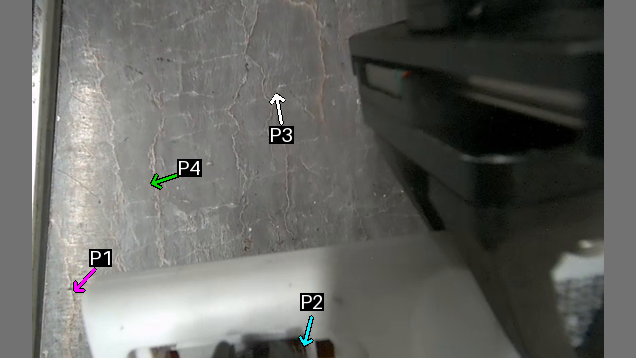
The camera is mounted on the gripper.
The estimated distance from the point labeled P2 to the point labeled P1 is 7 in.
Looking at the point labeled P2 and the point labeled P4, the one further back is the point labeled P4.
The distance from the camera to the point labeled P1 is 8 in.
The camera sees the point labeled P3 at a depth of 10 in.
